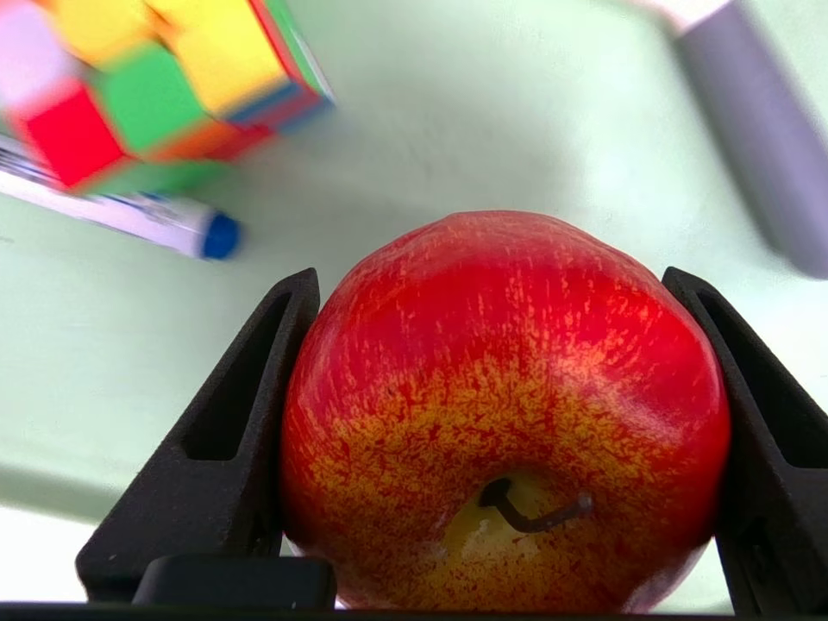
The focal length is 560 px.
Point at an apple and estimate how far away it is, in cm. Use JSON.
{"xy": [504, 428], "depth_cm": 7.3}
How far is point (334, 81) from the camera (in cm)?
16.6
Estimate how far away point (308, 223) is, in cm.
17.6
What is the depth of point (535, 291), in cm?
7.4
